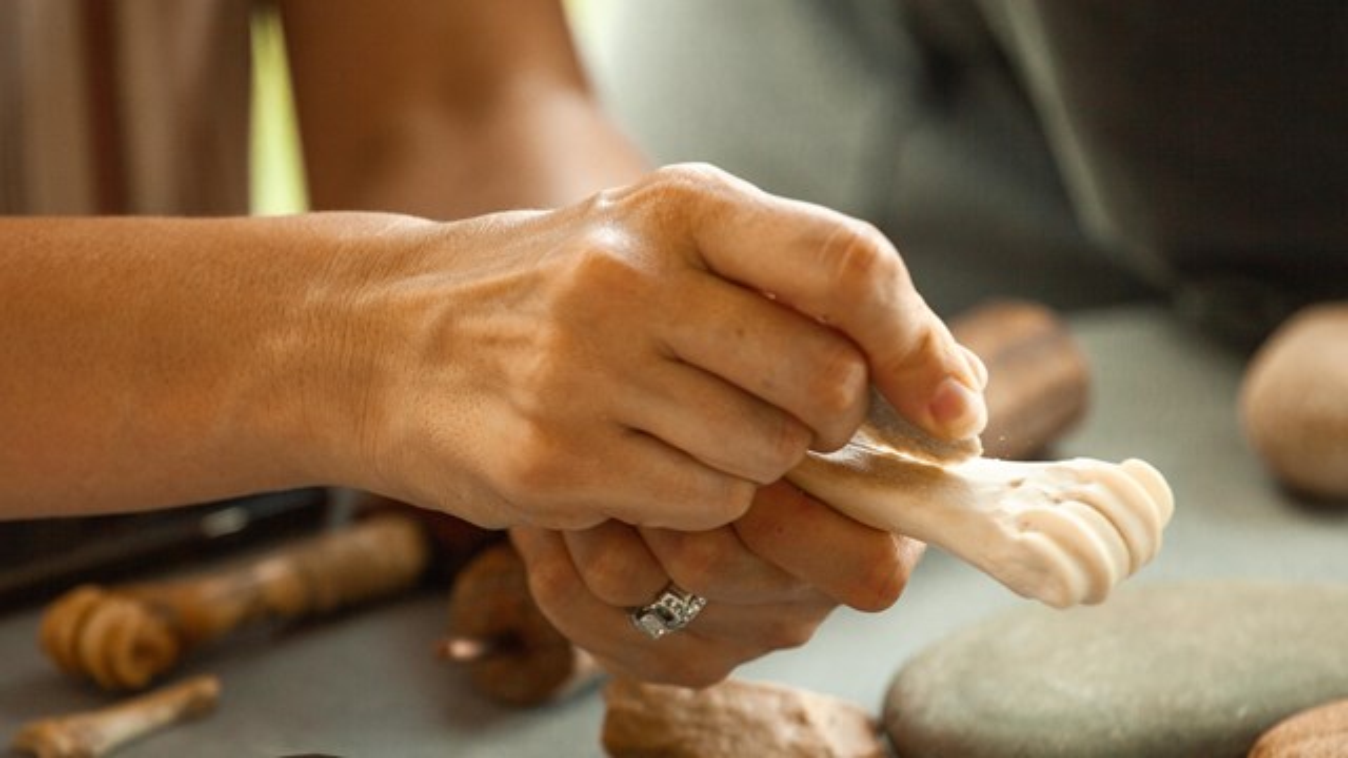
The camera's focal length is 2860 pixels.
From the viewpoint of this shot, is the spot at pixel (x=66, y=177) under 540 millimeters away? No
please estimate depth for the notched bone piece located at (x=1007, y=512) It's roughly 607 millimeters from the lens.
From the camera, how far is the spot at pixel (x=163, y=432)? I'd say 668 millimeters.
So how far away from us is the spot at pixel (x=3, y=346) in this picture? Approximately 671 millimeters.
